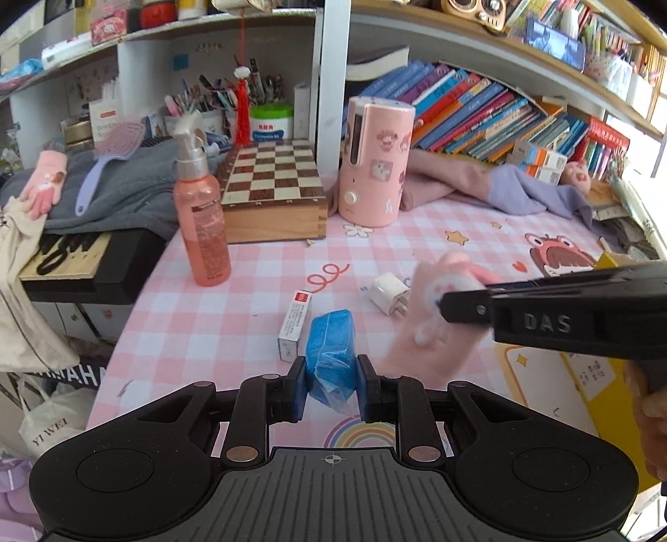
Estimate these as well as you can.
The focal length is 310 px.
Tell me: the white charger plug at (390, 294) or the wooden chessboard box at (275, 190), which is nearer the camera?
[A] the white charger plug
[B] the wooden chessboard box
A
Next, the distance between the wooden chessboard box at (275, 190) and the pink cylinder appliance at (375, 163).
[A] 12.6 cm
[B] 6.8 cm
A
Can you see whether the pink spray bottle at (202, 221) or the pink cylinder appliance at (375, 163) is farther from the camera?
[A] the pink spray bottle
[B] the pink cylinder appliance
B
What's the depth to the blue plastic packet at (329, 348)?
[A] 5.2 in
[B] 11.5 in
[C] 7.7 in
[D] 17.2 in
A
